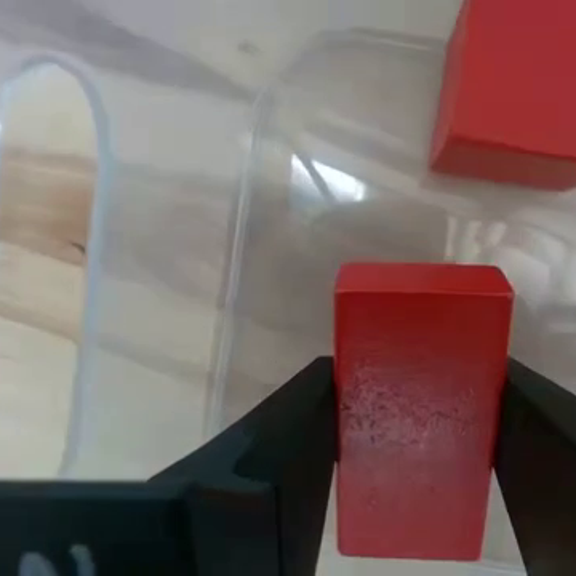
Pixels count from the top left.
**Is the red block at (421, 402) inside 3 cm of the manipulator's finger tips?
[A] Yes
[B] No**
A

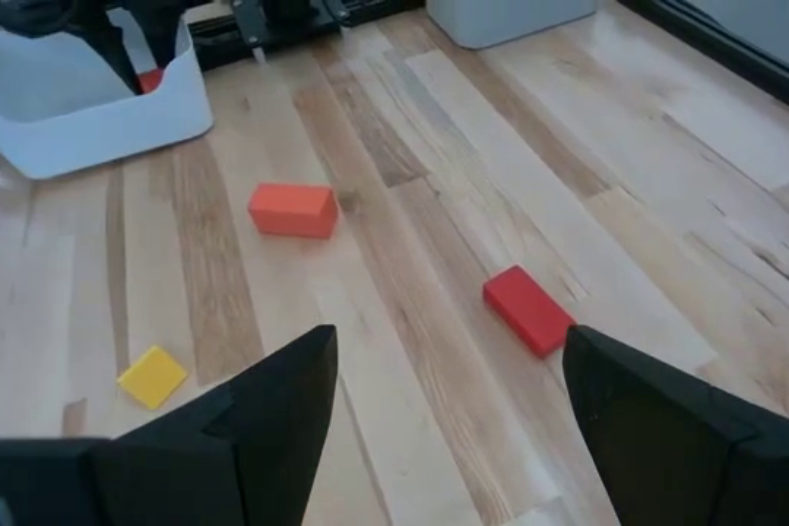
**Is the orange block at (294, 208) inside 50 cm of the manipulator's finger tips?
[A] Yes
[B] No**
A

